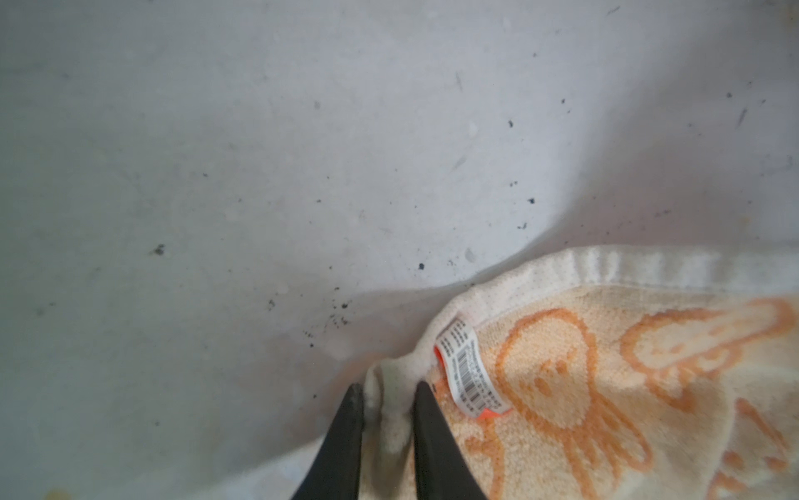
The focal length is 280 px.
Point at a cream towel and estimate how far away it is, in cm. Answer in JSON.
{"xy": [639, 348], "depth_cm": 11.1}
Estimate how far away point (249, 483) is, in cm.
9.1
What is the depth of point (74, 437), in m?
0.077
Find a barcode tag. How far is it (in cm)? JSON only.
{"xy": [475, 396], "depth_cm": 9.9}
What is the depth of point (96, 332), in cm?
7.6
